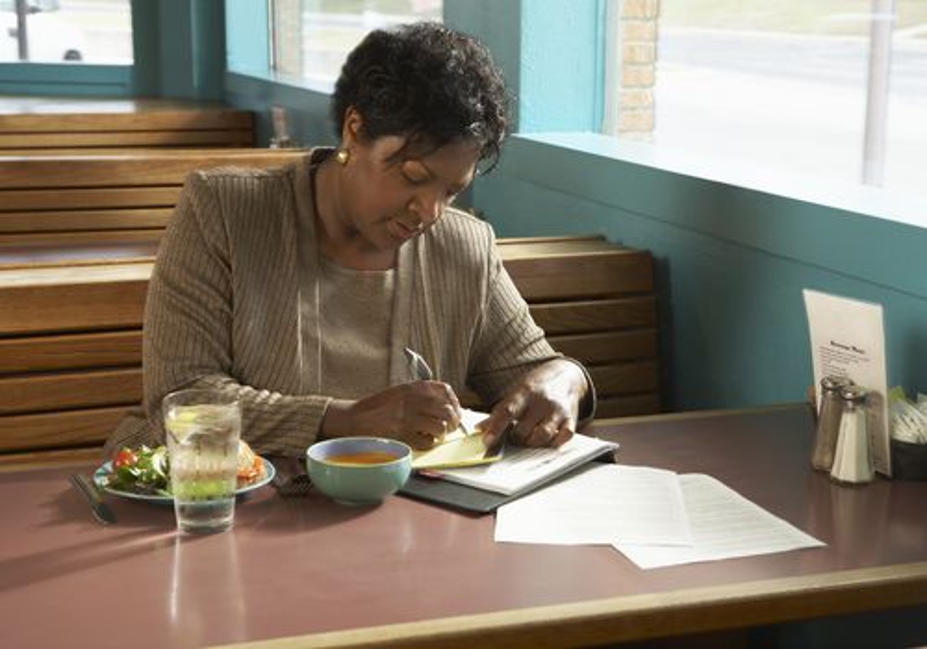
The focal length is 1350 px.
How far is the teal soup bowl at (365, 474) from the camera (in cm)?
165.3
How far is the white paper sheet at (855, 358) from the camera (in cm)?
188.8
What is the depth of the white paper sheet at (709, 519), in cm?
160.2
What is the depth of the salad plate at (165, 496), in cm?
168.1
